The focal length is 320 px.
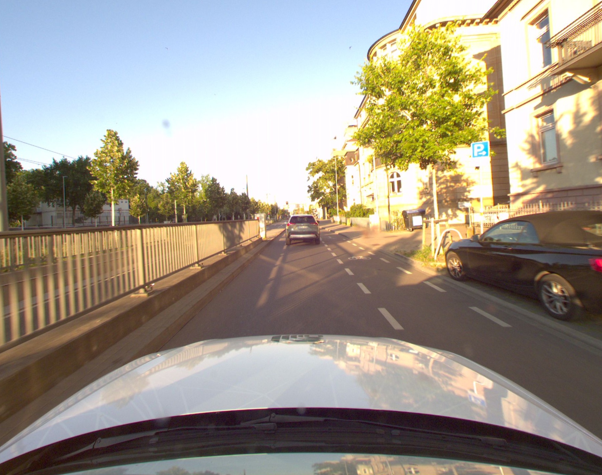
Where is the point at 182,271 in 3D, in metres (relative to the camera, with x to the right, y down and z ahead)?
(-2.29, 0.62, 6.09)

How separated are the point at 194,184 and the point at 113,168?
1039 centimetres

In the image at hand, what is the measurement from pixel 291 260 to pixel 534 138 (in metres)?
10.6

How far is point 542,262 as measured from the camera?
15.4 feet

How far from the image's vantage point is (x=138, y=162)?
1672cm

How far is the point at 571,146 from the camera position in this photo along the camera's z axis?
35.6 ft

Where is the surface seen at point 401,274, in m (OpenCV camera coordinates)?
(2.57, 0.93, 8.44)

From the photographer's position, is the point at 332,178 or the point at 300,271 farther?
the point at 332,178

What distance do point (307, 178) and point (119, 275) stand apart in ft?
202

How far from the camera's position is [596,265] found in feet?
13.0

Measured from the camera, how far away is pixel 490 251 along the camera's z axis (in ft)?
19.4

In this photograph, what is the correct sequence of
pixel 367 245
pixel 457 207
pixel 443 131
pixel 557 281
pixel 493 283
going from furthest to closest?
pixel 457 207 > pixel 367 245 > pixel 443 131 > pixel 493 283 > pixel 557 281

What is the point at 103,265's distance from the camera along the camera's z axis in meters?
3.74

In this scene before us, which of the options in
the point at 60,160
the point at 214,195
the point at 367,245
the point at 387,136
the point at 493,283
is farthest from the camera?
the point at 60,160

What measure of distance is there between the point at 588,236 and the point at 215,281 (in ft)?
22.5

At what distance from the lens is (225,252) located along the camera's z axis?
32.1 ft

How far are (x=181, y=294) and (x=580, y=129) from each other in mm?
13006

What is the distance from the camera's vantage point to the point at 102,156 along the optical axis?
606 inches

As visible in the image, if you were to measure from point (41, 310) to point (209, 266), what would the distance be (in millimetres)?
4784

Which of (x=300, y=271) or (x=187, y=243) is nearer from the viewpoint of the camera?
(x=187, y=243)

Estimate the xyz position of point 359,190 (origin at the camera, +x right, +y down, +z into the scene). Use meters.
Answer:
(9.32, -7.50, 51.44)

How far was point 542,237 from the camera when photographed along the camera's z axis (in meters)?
4.83

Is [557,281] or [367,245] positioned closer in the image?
[557,281]
